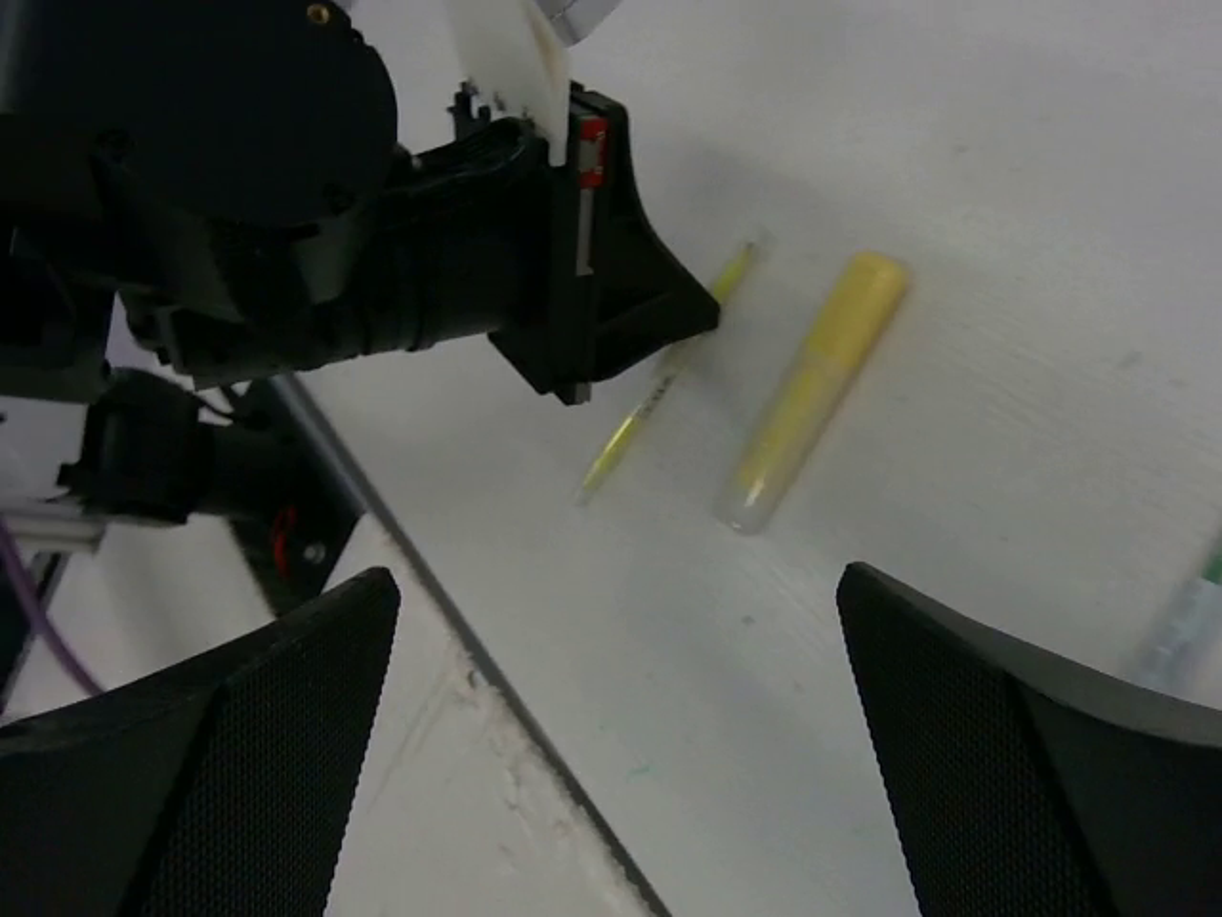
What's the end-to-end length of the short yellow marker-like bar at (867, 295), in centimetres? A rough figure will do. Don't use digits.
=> twelve centimetres
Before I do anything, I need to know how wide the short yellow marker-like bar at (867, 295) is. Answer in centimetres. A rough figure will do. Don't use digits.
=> two centimetres
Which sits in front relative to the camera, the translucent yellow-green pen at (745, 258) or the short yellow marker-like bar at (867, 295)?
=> the short yellow marker-like bar
